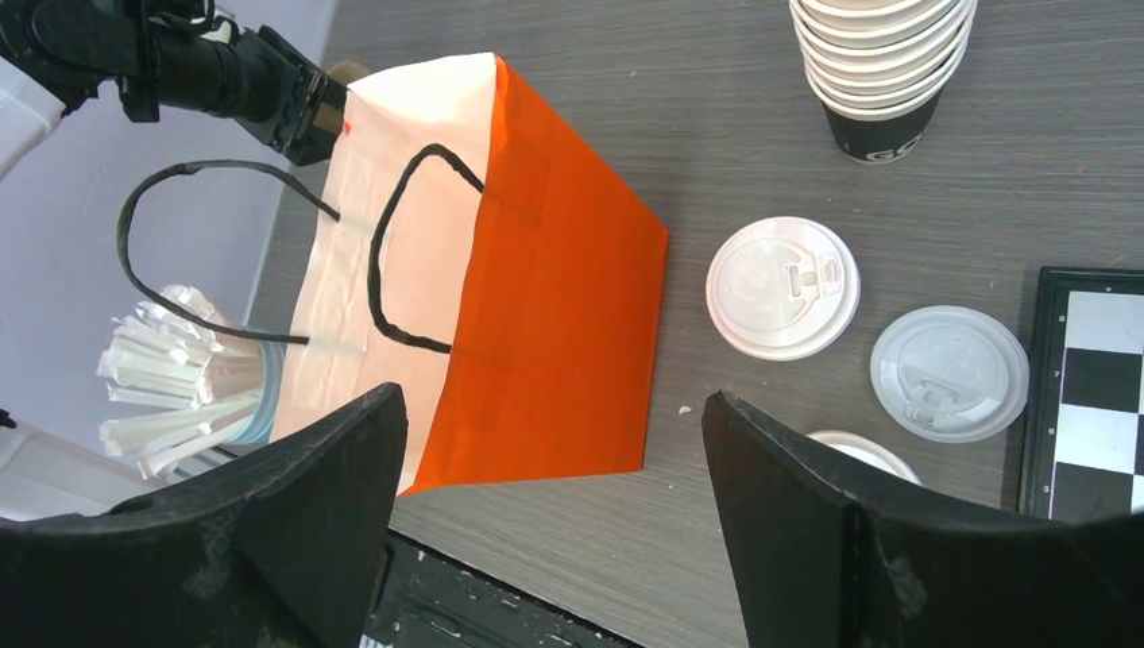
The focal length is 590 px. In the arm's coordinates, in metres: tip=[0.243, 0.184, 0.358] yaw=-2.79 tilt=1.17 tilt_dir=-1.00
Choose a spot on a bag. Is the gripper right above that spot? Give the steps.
Bag: pixel (482, 289)
Spot straight below the gripper: (764, 450)
Gap right in the picture ≈ -0.085 m
Gap up in the picture ≈ 0.067 m
Picture right, in the arm's axes = (cos(yaw), sin(yaw)) = (cos(-2.79), sin(-2.79)) = (-0.939, -0.344)
Picture up, in the arm's axes = (-sin(yaw), cos(yaw)) = (0.344, -0.939)
Move = gap right * picture right + gap up * picture up = -0.085 * (-0.939, -0.344) + 0.067 * (0.344, -0.939) = (0.103, -0.034) m
New position = tip + move = (0.243, 0.184) + (0.103, -0.034) = (0.346, 0.150) m
Length of the move = sqrt(0.103^2 + (-0.034)^2) = 0.108 m
Lined up (within 0.02 m)? 0.108 >= 0.02, so no
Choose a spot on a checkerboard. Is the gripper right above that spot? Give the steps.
Checkerboard: pixel (1086, 421)
Spot straight below the gripper: (764, 450)
Gap right in the picture ≈ 0.192 m
Gap up in the picture ≈ 0.013 m
Picture right, in the arm's axes = (cos(yaw), sin(yaw)) = (cos(-2.79), sin(-2.79)) = (-0.939, -0.344)
Picture up, in the arm's axes = (-sin(yaw), cos(yaw)) = (0.344, -0.939)
Move = gap right * picture right + gap up * picture up = 0.192 * (-0.939, -0.344) + 0.013 * (0.344, -0.939) = (-0.176, -0.078) m
New position = tip + move = (0.243, 0.184) + (-0.176, -0.078) = (0.067, 0.106) m
Length of the move = sqrt((-0.176)^2 + (-0.078)^2) = 0.193 m
Lined up (within 0.02 m)? 0.193 >= 0.02, so no
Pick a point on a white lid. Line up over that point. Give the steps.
White lid: pixel (947, 361)
Spot straight below the gripper: (764, 450)
Gap right in the picture ≈ 0.128 m
Gap up in the picture ≈ 0.058 m
Picture right, in the arm's axes = (cos(yaw), sin(yaw)) = (cos(-2.79), sin(-2.79)) = (-0.939, -0.344)
Picture up, in the arm's axes = (-sin(yaw), cos(yaw)) = (0.344, -0.939)
Move = gap right * picture right + gap up * picture up = 0.128 * (-0.939, -0.344) + 0.058 * (0.344, -0.939) = (-0.100, -0.098) m
New position = tip + move = (0.243, 0.184) + (-0.100, -0.098) = (0.143, 0.086) m
Length of the move = sqrt((-0.100)^2 + (-0.098)^2) = 0.140 m
Lined up to begin with (within 0.02 m)? 0.140 >= 0.02, so no
